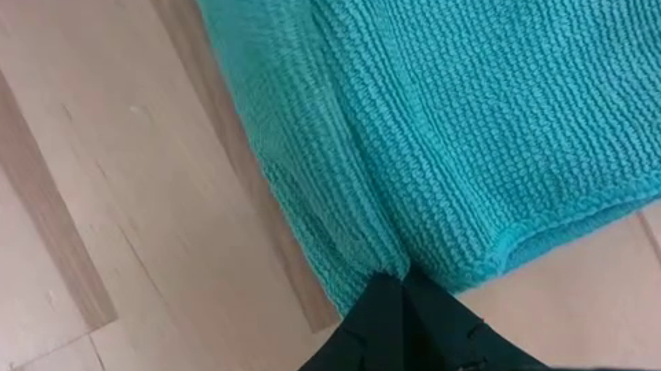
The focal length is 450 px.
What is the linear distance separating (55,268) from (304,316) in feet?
0.215

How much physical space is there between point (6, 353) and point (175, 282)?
4.8cm

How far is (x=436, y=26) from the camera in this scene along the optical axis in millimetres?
113

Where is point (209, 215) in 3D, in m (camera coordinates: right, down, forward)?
(-0.031, 0.008, 0.115)

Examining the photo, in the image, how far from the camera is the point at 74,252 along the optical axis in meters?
0.116

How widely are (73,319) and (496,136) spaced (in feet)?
0.385

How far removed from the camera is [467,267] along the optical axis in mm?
101

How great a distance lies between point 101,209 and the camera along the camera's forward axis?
0.117m

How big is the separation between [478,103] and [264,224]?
0.203ft

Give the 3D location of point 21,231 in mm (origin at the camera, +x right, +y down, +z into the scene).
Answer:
(-80, 12, 117)

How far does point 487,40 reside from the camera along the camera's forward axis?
11.3 centimetres

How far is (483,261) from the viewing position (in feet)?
0.331

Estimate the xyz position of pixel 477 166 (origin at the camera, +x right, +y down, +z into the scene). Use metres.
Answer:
(0.036, -0.005, 0.110)

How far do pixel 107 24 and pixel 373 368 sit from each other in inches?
4.34

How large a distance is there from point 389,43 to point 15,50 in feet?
0.319

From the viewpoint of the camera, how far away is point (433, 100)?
0.111m

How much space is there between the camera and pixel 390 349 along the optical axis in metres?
0.065

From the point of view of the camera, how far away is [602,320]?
0.107 m
